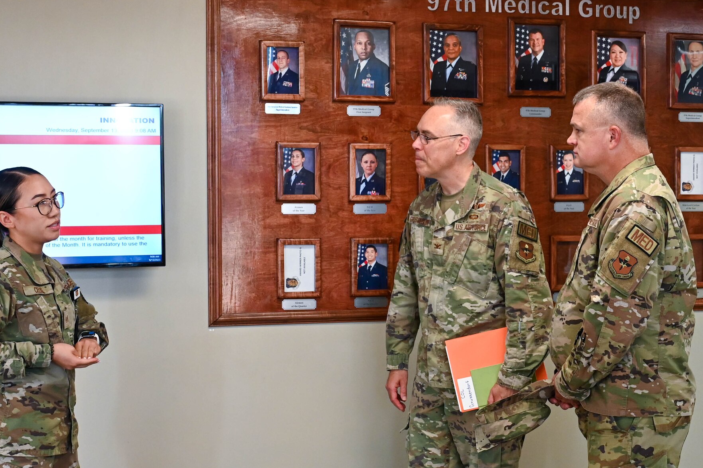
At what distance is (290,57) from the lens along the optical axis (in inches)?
110

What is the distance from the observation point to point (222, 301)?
9.19 feet

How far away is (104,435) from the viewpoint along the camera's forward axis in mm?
2739

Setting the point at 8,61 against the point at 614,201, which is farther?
the point at 8,61

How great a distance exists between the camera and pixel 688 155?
313cm

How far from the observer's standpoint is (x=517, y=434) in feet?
7.22

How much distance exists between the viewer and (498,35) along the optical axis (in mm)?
2980

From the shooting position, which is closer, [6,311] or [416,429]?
[6,311]

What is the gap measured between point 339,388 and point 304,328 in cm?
33

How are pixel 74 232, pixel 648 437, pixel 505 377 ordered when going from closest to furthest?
pixel 648 437 → pixel 505 377 → pixel 74 232

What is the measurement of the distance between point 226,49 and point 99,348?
142 centimetres

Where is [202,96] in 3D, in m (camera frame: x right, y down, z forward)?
(-0.66, -0.61, 2.76)

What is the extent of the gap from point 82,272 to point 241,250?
0.68m

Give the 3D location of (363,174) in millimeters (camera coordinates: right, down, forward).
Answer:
(54, -272, 2886)

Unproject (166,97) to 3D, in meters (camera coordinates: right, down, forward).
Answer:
(-0.81, -0.60, 2.74)

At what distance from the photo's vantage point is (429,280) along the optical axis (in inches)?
93.0

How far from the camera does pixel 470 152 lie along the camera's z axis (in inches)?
93.8

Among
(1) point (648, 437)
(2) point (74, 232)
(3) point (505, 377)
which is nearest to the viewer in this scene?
(1) point (648, 437)

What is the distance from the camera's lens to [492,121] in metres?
2.98

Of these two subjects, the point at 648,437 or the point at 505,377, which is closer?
the point at 648,437

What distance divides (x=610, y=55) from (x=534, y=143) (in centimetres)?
57

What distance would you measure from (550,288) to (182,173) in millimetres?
1761

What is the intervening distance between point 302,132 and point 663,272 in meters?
1.61
